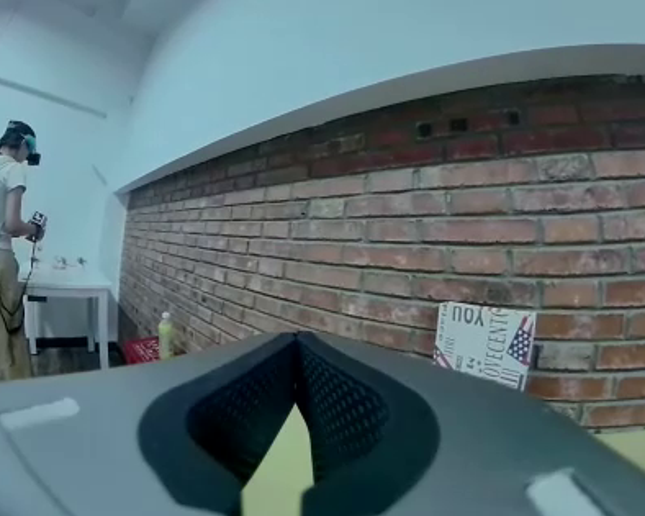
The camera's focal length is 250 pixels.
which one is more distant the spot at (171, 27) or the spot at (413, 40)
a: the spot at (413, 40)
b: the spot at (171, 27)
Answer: b
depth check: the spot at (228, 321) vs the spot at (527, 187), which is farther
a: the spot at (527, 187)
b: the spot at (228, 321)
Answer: b
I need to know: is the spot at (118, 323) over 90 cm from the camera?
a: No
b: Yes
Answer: b
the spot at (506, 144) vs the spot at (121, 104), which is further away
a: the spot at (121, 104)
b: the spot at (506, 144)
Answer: a
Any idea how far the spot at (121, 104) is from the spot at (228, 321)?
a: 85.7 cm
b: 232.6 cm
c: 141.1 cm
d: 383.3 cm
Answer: b
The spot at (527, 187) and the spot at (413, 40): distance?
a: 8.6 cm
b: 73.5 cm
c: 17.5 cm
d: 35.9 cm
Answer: d
